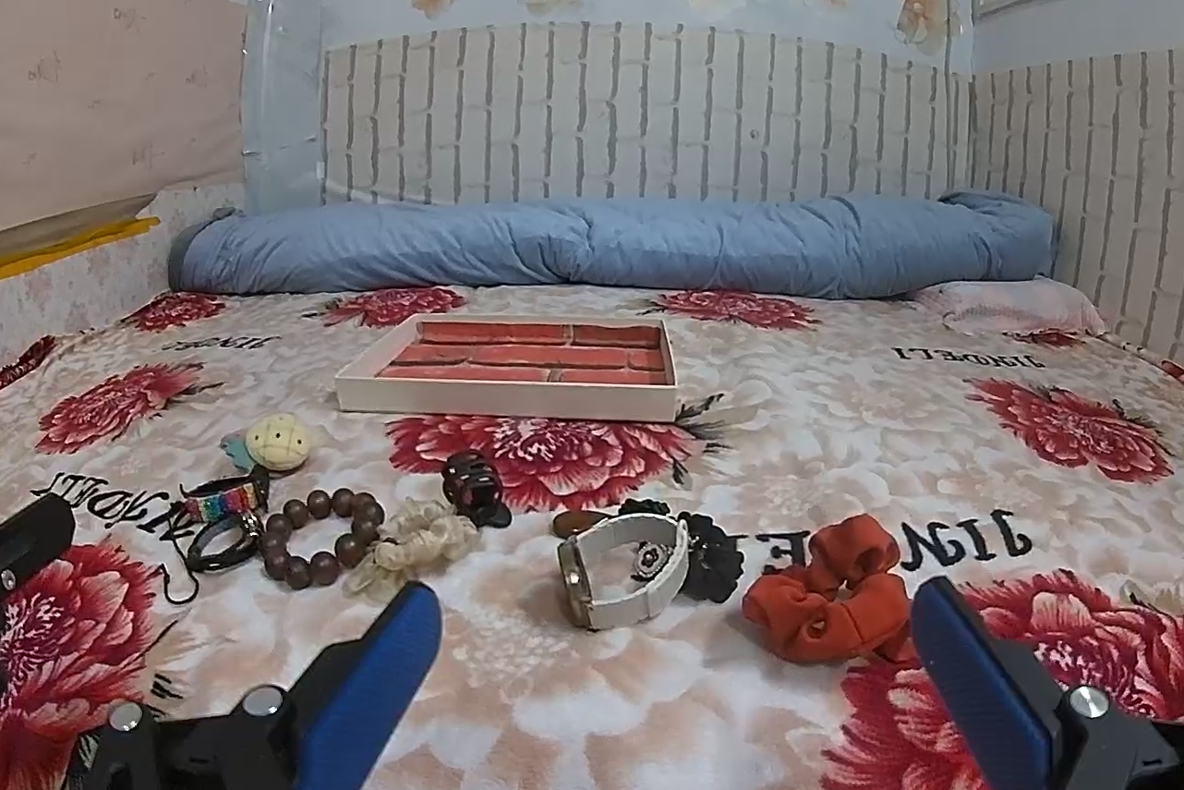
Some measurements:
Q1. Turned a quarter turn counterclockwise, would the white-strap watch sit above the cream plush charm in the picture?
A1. yes

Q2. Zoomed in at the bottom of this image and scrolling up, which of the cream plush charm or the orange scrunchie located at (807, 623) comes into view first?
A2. the orange scrunchie

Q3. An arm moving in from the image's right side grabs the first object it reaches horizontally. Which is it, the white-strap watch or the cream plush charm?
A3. the white-strap watch

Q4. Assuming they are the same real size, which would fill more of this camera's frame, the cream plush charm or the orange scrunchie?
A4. the orange scrunchie

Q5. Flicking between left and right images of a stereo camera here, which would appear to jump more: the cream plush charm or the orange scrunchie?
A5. the orange scrunchie

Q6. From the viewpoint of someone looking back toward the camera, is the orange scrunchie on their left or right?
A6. left

